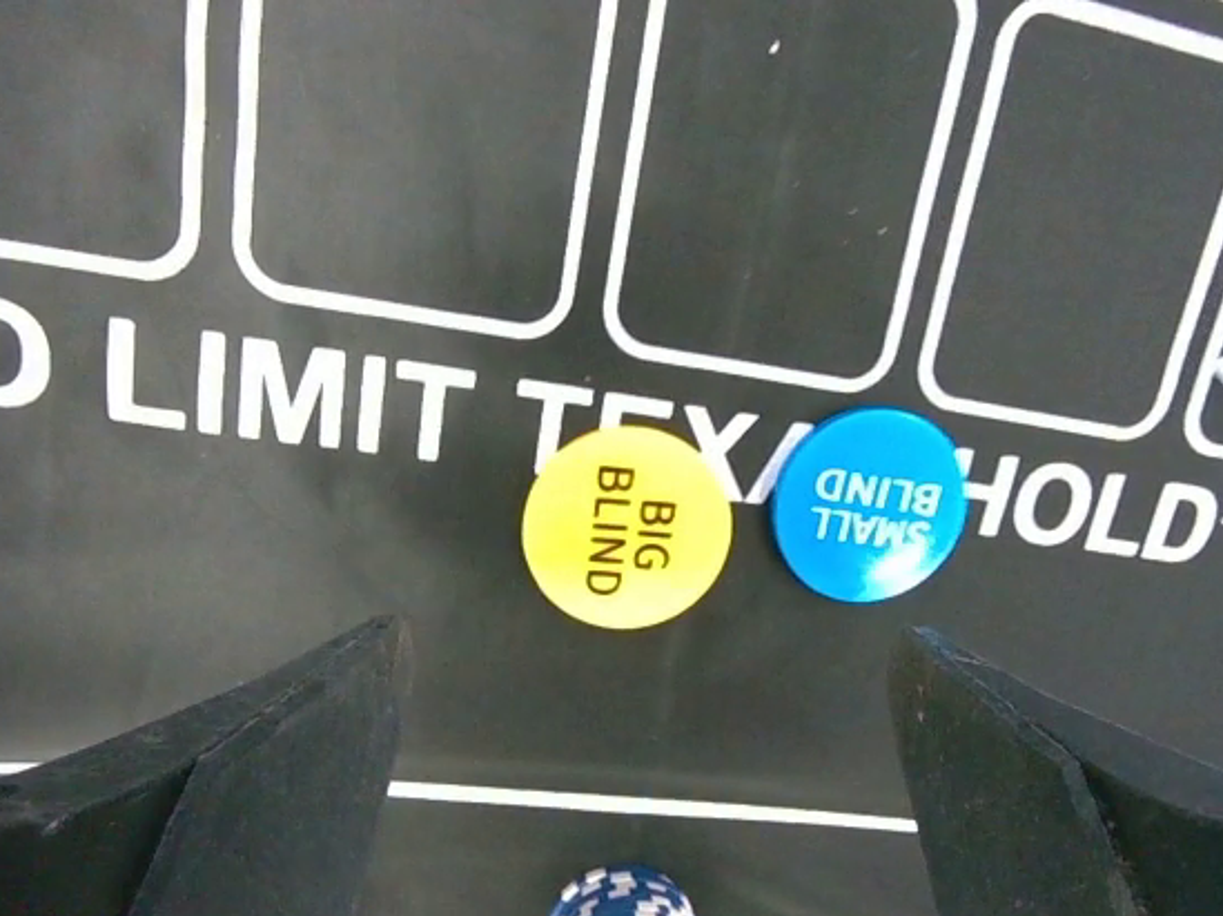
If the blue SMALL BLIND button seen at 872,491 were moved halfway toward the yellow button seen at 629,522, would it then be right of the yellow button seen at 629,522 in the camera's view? yes
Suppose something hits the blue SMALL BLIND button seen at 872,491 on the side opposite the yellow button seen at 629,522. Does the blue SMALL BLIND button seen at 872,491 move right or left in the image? left
